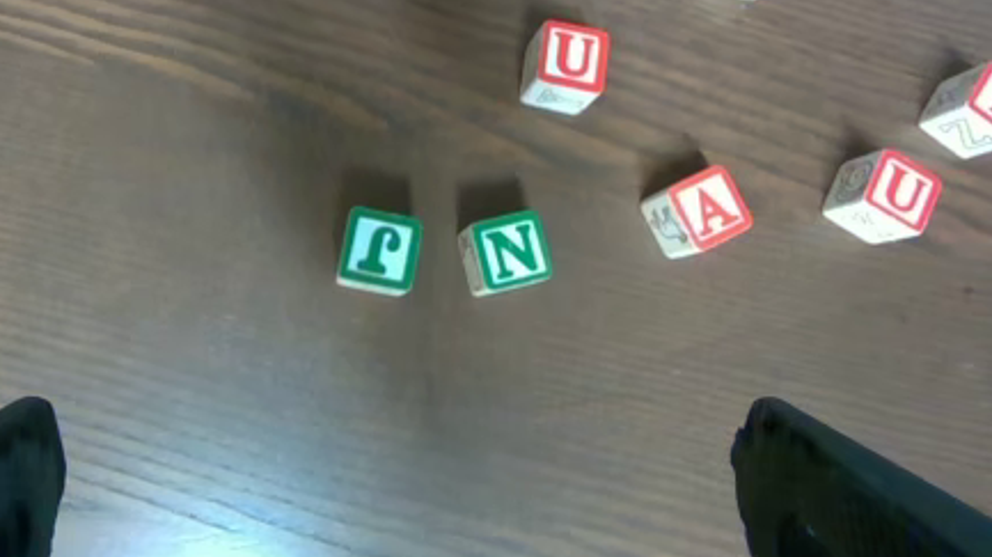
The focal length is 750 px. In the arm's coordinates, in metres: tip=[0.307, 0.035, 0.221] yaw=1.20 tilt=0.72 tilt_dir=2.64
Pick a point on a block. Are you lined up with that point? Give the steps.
Block: pixel (986, 106)
Spot straight below the gripper: (325, 395)
Error right in the picture ~ 0.304 m
Error up in the picture ~ 0.131 m
Picture right, in the arm's axes = (cos(yaw), sin(yaw)) = (cos(1.20), sin(1.20)) = (0.362, 0.932)
Picture up, in the arm's axes = (-sin(yaw), cos(yaw)) = (-0.932, 0.362)
Move = error right * picture right + error up * picture up = 0.304 * (0.362, 0.932) + 0.131 * (-0.932, 0.362) = (-0.012, 0.331) m
New position = tip + move = (0.307, 0.035) + (-0.012, 0.331) = (0.295, 0.366) m
Distance to move = sqrt((-0.012)**2 + 0.331**2) = 0.331 m
Lined up (within 0.02 m)? 0.331 >= 0.02, so no
